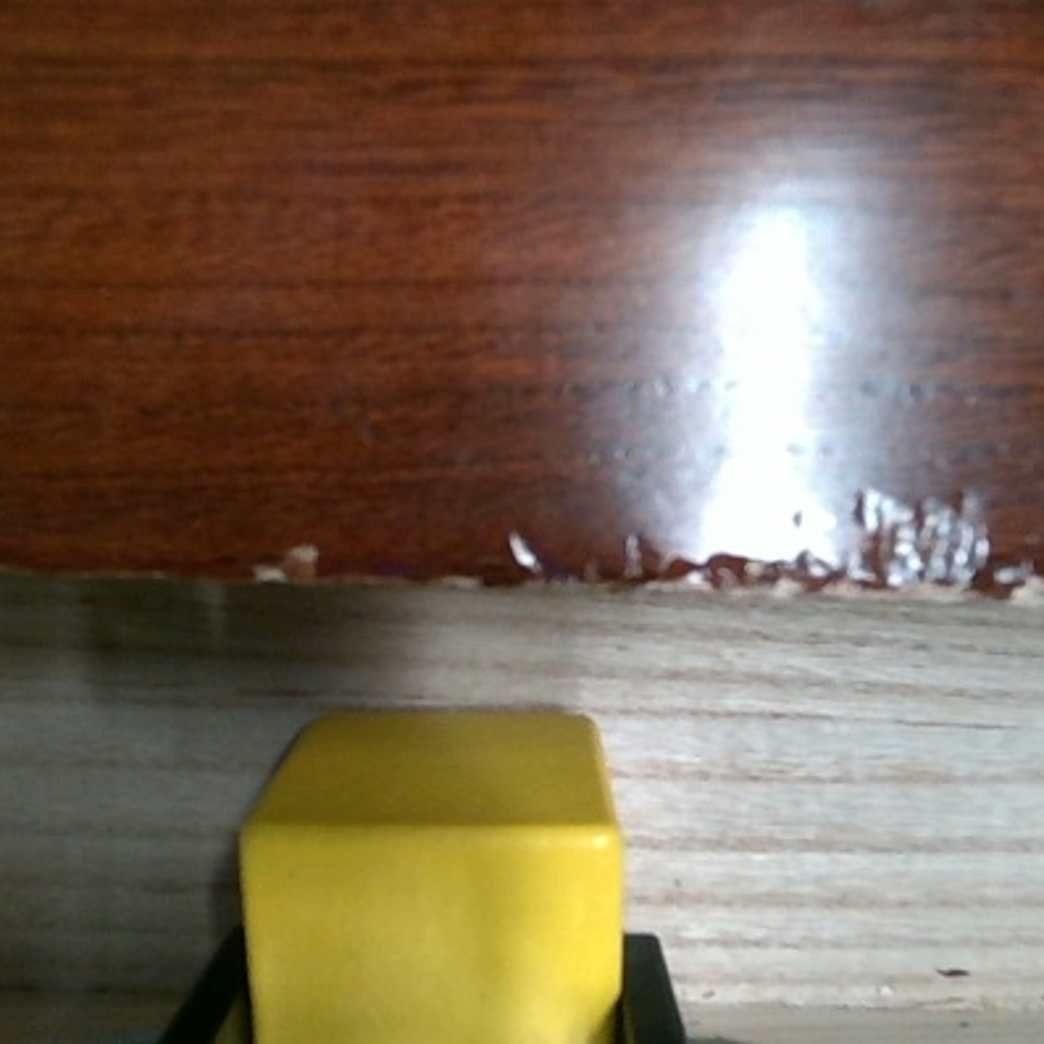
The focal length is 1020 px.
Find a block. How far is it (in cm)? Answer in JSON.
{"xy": [432, 853], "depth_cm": 13.1}
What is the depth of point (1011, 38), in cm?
9.7
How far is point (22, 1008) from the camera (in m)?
0.177
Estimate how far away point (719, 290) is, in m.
0.096
